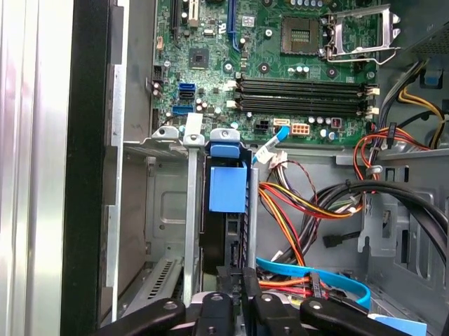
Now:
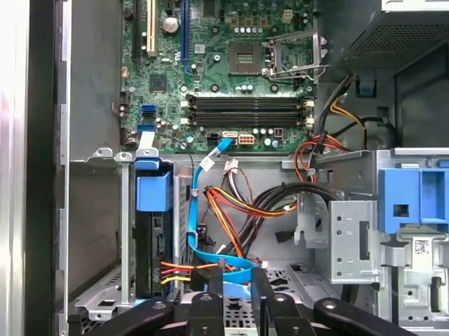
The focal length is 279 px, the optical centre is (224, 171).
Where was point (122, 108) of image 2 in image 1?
[156, 85]
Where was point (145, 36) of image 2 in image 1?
[187, 2]
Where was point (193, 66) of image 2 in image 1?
[243, 40]
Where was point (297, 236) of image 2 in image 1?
[361, 243]
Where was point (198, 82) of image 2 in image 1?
[245, 60]
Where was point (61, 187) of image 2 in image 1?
[111, 176]
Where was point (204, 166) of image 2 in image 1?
[259, 157]
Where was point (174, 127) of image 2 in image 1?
[217, 111]
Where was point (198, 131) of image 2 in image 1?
[244, 117]
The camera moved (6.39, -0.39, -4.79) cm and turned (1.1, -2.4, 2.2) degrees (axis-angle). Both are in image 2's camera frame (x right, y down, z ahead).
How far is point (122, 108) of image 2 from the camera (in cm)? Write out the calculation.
Match in image 1: (156, 85)
Lens distortion: small
With the camera's turn undone = (156, 85) rotated by (-1.1, 2.4, -2.2) degrees = (166, 94)
Parallax in x = 166 − 122 = 44 px
Pixels from centre = 166 − 224 = -58 px
Depth = (focal length × move right − pixels from centre × move ahead) / parallax = (279 × 6.39 − (-58) × (-4.79)) / 44 = (1782.81 − 277.82) / 44 = 1504.99 / 44 = 34.2 cm
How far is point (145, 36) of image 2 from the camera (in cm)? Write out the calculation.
Match in image 1: (187, 2)
Lens distortion: small
With the camera's turn undone = (187, 2) rotated by (-1.1, 2.4, -2.2) degrees = (193, 11)
Parallax in x = 193 − 145 = 48 px
Pixels from centre = 193 − 224 = -31 px
Depth = (focal length × move right − pixels from centre × move ahead) / parallax = (279 × 6.39 − (-31) × (-4.79)) / 48 = (1782.81 − 148.49) / 48 = 1634.32 / 48 = 34.0 cm
